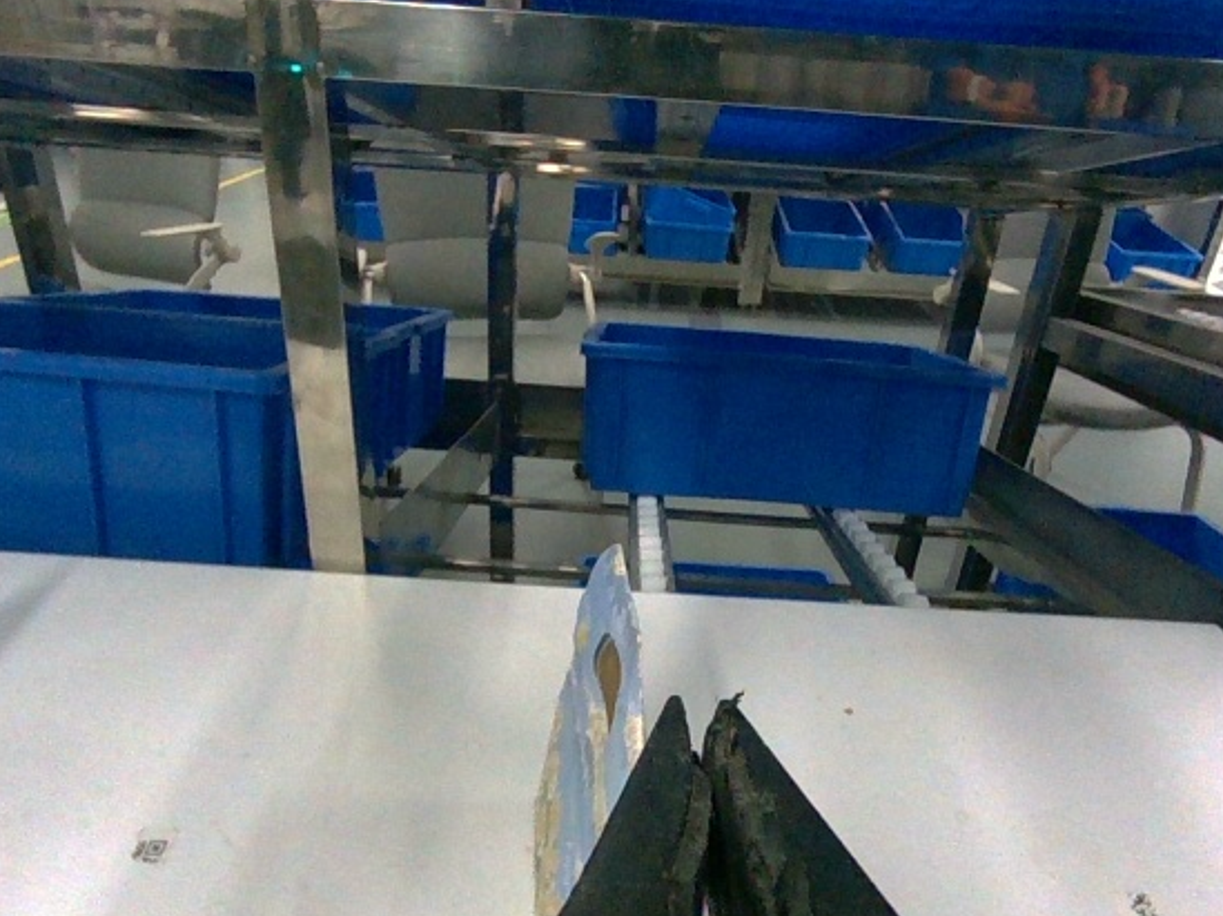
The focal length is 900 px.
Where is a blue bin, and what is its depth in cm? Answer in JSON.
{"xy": [698, 411], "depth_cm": 96.7}
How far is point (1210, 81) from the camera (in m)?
0.456
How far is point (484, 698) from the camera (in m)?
0.523
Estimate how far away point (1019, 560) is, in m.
1.041
